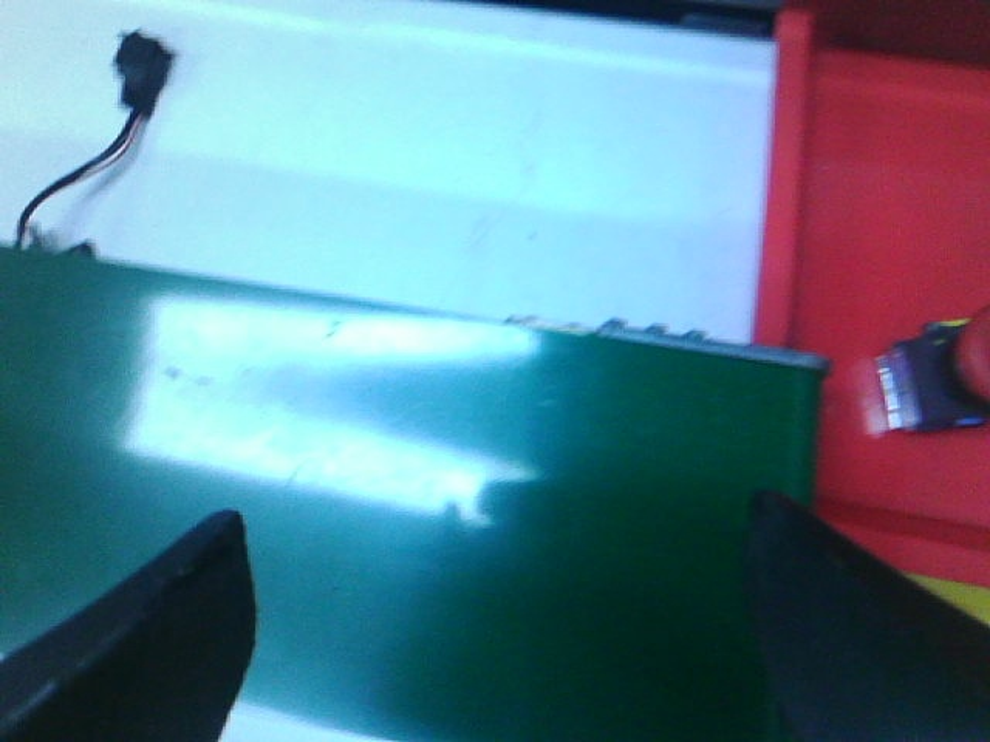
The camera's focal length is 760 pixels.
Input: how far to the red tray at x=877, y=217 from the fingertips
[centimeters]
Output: 29.6
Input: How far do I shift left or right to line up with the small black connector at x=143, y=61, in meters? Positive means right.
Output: -0.169
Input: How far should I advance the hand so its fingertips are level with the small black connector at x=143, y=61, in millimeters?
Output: 290
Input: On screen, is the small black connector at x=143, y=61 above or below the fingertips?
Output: above
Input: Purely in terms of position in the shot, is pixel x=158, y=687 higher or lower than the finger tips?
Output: lower
